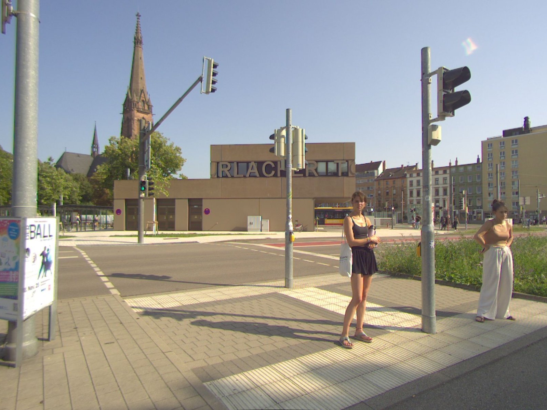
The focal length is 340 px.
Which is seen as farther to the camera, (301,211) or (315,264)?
(301,211)

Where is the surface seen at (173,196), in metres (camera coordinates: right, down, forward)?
(-9.07, -0.69, 30.73)

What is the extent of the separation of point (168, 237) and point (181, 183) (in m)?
12.6

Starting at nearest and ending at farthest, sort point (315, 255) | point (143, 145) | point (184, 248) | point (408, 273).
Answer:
point (408, 273)
point (315, 255)
point (184, 248)
point (143, 145)

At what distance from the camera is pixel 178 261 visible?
9.76 meters

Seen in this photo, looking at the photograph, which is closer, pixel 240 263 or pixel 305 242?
pixel 240 263

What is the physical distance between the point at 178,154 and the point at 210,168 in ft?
161

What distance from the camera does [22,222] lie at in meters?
3.08

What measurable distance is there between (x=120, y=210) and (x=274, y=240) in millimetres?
19850

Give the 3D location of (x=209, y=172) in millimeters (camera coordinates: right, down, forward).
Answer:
(-5716, -2840, 30363)

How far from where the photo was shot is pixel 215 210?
30.3m

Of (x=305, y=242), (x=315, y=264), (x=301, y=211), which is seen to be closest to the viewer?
(x=315, y=264)

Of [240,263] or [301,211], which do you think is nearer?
[240,263]

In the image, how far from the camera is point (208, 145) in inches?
1196

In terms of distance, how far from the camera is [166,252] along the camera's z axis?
455 inches

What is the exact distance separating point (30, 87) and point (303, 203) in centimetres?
2673

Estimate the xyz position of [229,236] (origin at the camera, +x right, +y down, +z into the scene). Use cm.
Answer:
(-252, 176, 1959)

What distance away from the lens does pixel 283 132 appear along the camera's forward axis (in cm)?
687

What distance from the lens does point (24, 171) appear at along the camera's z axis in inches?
125

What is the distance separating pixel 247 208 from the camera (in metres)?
30.0

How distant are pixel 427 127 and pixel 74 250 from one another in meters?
11.8

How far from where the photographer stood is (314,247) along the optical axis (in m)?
14.3

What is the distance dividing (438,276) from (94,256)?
9643 millimetres
